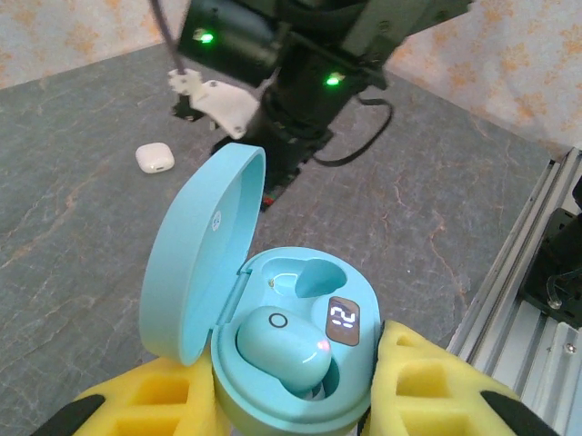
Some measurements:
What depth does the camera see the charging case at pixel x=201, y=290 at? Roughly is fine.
That's 8 centimetres.
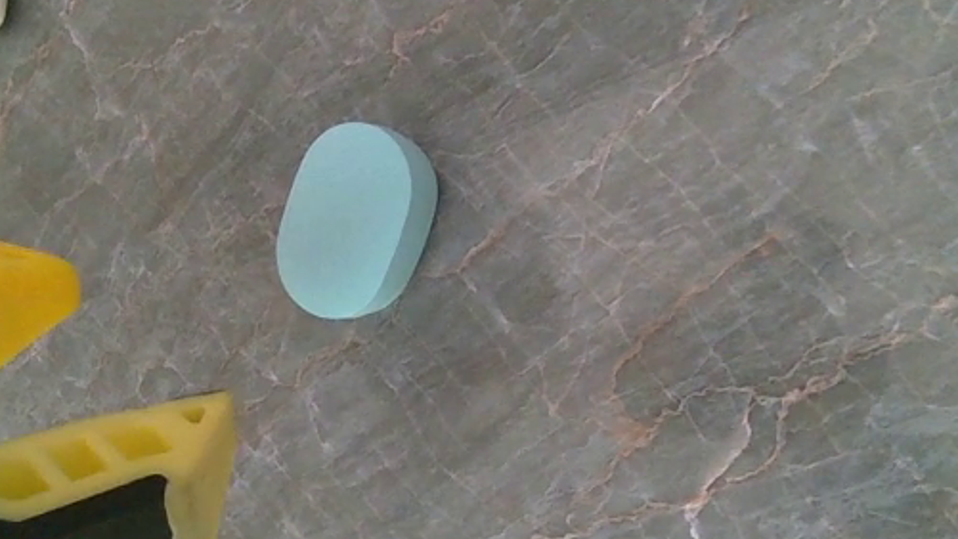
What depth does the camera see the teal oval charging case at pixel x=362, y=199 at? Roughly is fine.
That's 22 centimetres.
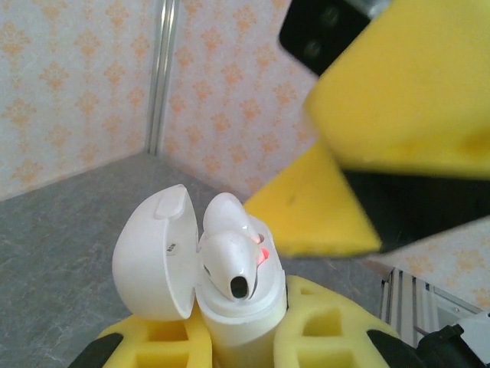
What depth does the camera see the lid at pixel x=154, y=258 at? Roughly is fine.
That's 6 centimetres.
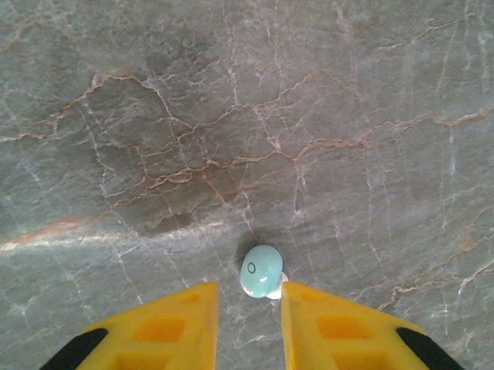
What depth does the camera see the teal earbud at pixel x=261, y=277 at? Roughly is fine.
That's 12 centimetres.
